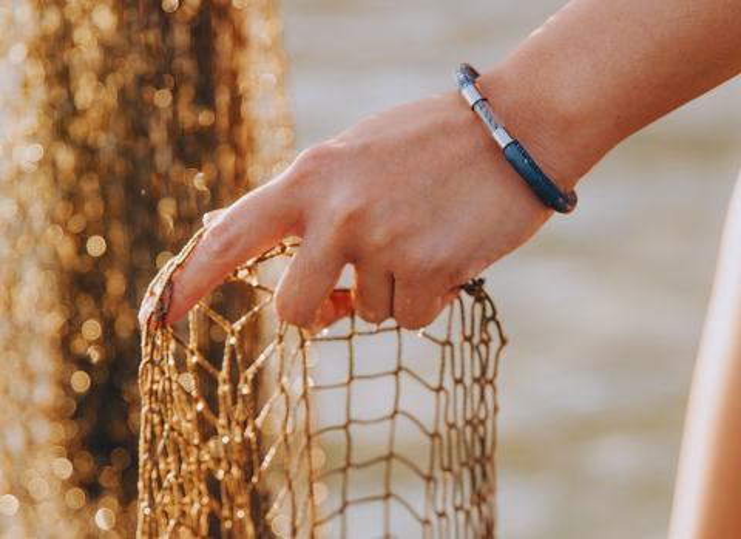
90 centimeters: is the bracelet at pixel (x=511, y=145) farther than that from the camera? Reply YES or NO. NO
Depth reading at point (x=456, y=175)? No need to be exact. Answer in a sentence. It's about 45 centimeters away.
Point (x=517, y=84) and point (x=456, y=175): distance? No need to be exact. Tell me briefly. About 4 centimeters, straight-line.
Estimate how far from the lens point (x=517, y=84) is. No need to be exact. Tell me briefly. Close to 45 centimeters.
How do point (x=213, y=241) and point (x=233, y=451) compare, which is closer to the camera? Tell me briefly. Point (x=213, y=241), I think.
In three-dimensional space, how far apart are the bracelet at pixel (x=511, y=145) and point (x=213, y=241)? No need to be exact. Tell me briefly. About 12 centimeters, straight-line.
